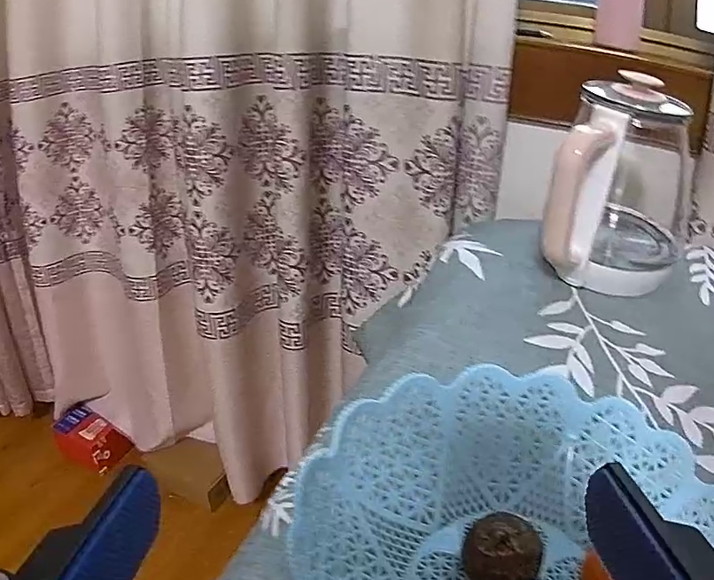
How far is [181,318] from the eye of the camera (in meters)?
1.043

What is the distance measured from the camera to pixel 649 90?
43.9cm

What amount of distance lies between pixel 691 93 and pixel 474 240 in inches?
14.29

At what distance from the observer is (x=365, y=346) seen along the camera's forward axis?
742 mm

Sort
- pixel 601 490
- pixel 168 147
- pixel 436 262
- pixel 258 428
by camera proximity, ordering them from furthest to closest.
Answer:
pixel 258 428 → pixel 168 147 → pixel 436 262 → pixel 601 490

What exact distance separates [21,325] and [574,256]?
51.24 inches

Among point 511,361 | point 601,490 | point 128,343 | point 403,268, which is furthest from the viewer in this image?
point 128,343

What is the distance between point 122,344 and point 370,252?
2.114 feet

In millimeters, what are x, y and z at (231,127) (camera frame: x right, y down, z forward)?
(-182, -237, 756)

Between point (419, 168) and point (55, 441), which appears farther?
point (55, 441)

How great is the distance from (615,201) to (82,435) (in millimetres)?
1220

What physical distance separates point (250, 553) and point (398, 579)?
7.8cm

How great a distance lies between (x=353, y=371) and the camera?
898 mm

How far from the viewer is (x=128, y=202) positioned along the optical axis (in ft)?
3.026

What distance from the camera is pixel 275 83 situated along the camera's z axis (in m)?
0.699

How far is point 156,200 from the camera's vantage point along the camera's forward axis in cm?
93.7

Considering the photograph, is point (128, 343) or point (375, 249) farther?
point (128, 343)

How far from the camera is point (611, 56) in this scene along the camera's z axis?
1.979ft

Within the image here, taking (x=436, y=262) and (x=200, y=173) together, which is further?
(x=200, y=173)

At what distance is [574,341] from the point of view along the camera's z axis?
1.331 ft

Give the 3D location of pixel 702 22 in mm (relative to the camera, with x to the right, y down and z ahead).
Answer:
(514, -411, 628)

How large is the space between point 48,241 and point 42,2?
1.637 feet

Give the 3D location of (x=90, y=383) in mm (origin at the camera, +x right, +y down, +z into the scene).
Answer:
(-651, 221, 1207)
